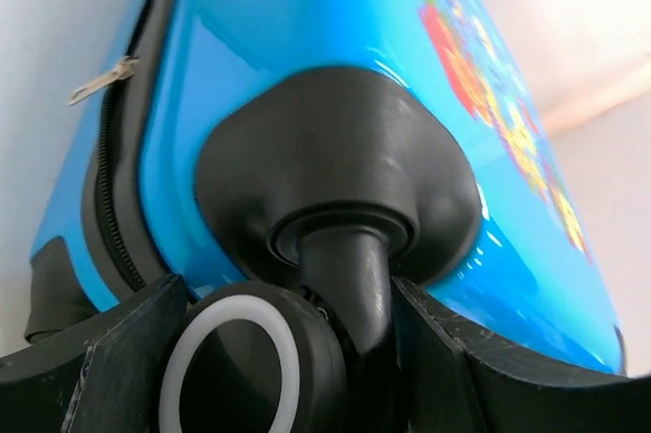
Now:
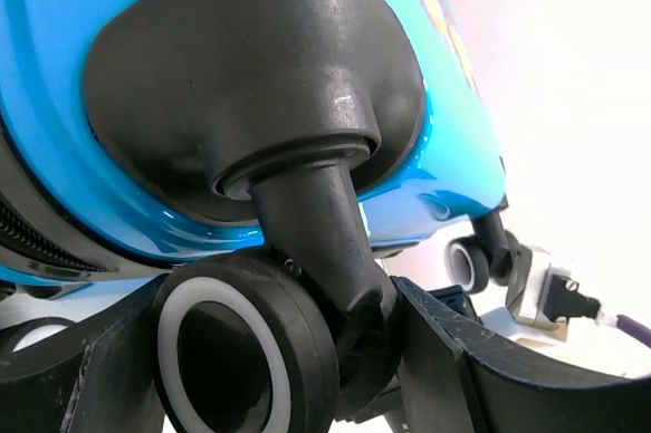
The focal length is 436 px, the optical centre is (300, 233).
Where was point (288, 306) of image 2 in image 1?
moved
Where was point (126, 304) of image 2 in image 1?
on the gripper
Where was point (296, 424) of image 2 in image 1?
on the gripper
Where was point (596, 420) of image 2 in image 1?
on the gripper
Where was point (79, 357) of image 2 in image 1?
on the gripper
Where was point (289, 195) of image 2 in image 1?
moved
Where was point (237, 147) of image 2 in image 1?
moved
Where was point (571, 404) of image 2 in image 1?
on the gripper
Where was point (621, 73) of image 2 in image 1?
out of view
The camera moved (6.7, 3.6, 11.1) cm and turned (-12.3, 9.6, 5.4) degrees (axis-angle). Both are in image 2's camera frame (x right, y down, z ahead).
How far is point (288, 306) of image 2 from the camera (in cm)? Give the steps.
In image 1: it moved, so can't triangulate
Depth ≈ 9.5 cm
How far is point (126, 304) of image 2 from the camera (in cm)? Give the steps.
In image 1: it moves with the camera, so can't triangulate
Depth ≈ 11.3 cm
